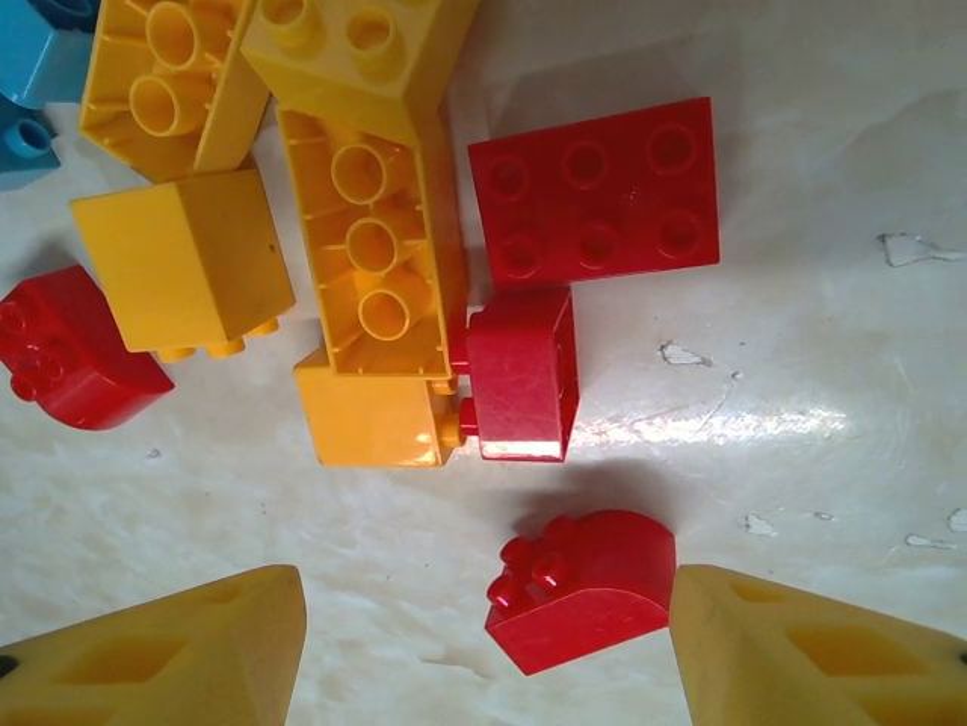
- What is the Euclidean distance from the gripper fingertips to the red rounded brick at 582,587? Give it in meters. Answer in a sentence.
- The red rounded brick at 582,587 sits 0.060 metres from the gripper's fingertips.
